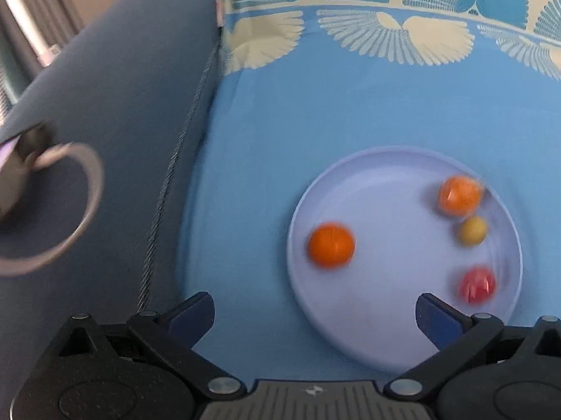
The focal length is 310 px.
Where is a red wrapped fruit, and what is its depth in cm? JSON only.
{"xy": [476, 284], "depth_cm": 21.6}
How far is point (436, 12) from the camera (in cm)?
44.2
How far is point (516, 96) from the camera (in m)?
0.360
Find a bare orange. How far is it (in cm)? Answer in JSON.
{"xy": [331, 245], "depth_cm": 23.5}
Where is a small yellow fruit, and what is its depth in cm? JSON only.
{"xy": [472, 229], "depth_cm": 24.1}
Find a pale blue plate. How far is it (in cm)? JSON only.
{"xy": [367, 175], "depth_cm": 28.6}
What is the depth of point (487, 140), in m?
0.320
